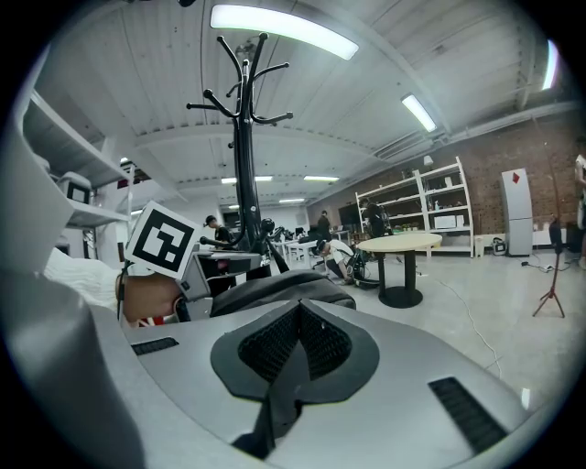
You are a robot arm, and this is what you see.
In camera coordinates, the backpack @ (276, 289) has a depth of 21 cm.
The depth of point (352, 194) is 437 cm.
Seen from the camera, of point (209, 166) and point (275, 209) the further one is point (275, 209).
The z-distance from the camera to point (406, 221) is 300 cm.
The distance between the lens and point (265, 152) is 276 cm.
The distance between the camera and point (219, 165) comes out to 279 cm.
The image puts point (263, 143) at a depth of 243 cm.
